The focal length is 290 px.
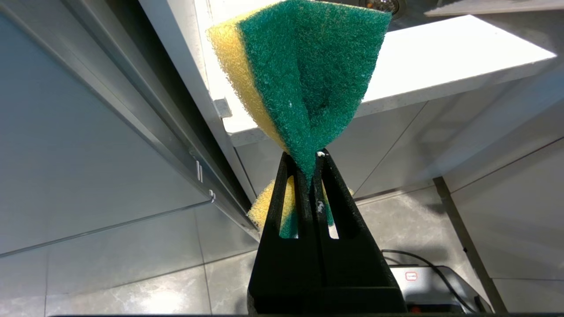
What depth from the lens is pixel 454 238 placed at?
3.504 feet

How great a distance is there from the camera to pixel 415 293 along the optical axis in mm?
800

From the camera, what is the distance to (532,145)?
0.672m

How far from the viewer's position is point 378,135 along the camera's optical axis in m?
0.525

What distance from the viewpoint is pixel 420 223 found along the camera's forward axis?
1.094 meters

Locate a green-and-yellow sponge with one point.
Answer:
(304, 79)

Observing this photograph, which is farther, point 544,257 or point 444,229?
point 444,229

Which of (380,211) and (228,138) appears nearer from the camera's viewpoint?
(228,138)

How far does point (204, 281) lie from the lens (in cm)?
108.5

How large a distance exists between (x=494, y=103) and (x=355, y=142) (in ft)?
0.848

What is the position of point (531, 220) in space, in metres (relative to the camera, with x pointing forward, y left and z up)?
(0.738, -0.656, -0.148)

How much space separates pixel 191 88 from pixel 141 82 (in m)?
0.059

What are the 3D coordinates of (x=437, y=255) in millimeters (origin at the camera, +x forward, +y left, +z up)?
(1047, -578, -338)

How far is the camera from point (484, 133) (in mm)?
673

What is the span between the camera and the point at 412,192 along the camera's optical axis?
1.139 meters

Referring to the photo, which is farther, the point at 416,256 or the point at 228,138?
the point at 416,256

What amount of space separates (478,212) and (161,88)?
3.410 feet

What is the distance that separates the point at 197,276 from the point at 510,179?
42.40 inches
